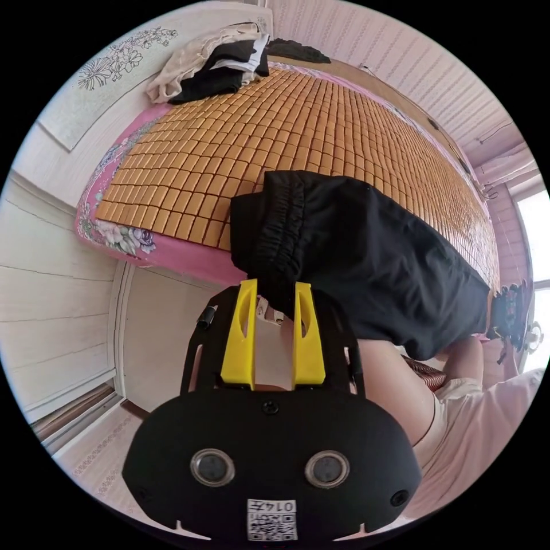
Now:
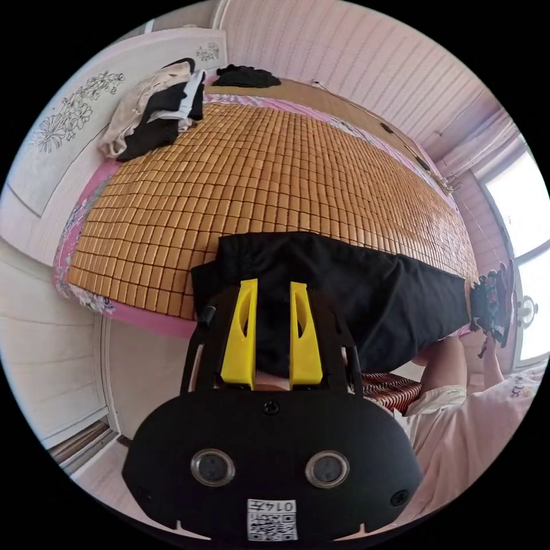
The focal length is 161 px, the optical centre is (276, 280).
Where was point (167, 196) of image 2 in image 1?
[235, 133]
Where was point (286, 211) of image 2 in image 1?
[362, 172]
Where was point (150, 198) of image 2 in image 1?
[215, 134]
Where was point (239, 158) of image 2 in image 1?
[311, 116]
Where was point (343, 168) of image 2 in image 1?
[404, 149]
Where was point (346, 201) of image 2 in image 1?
[409, 179]
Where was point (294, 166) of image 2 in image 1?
[364, 135]
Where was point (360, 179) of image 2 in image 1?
[417, 164]
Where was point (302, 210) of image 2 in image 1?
[376, 175]
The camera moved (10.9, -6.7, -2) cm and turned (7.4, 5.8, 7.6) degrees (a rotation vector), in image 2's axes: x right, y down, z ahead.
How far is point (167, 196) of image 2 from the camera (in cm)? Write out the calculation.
In image 1: (235, 133)
Lens distortion: too large to triangulate
Depth ≈ 30.3 cm
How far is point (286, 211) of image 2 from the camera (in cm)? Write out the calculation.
In image 1: (362, 172)
Lens distortion: too large to triangulate
Depth ≈ 34.8 cm
